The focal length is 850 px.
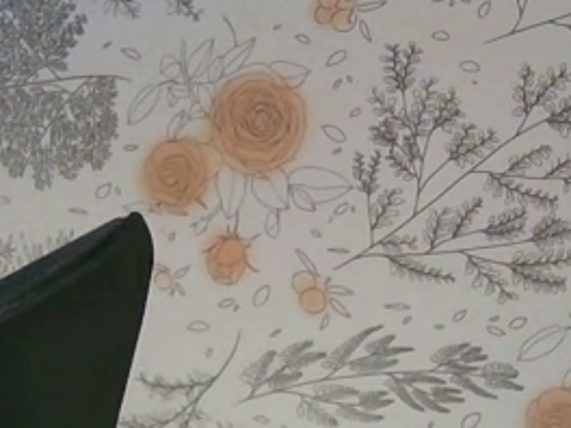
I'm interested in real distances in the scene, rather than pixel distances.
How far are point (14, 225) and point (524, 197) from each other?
0.702 ft

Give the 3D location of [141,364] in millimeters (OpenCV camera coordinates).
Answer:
(-58, 61, 366)

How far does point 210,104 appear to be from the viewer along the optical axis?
33.4cm

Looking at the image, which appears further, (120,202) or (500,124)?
(120,202)

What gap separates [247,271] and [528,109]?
126 millimetres

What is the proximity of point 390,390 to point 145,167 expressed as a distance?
13.0 cm

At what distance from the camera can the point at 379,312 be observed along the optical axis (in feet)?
1.065

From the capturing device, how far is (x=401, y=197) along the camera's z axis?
31.3 centimetres

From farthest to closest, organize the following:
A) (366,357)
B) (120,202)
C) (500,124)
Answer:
(120,202)
(366,357)
(500,124)

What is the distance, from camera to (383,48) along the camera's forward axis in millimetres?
305

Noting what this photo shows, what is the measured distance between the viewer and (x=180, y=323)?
14.03 inches

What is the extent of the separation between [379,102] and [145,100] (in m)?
0.096

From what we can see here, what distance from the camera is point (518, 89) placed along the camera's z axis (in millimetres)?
290

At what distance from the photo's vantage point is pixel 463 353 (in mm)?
315

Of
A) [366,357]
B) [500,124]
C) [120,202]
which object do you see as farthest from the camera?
[120,202]

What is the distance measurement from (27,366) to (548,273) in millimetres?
227

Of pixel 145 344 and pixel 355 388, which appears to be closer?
pixel 355 388

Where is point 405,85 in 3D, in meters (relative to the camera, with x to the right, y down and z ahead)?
(0.044, -0.047, 0.305)

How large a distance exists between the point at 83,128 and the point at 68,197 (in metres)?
0.030

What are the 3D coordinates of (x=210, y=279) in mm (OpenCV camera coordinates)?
(-28, 25, 348)

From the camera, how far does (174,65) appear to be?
0.337 meters

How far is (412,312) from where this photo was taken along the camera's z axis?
320 mm

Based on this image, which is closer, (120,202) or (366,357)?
(366,357)
